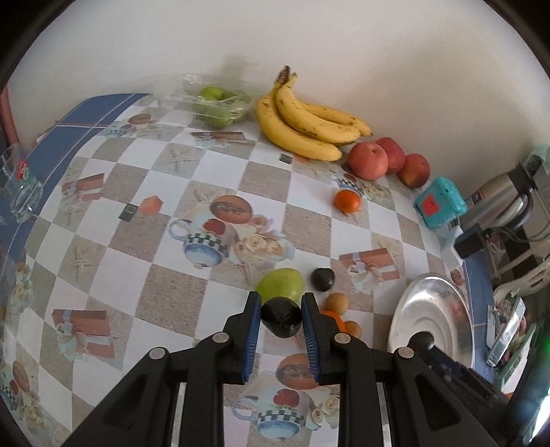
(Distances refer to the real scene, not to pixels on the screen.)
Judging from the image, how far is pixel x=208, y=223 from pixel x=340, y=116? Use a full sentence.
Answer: Between pixel x=208, y=223 and pixel x=340, y=116, the distance is 30.0 cm.
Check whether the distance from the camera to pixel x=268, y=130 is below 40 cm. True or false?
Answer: true
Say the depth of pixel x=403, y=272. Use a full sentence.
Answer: The camera is separated from pixel x=403, y=272 by 28.0 cm.
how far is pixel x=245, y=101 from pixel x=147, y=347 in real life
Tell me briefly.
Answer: Straight-line distance, pixel x=147, y=347 to pixel x=245, y=101: 37.2 cm.
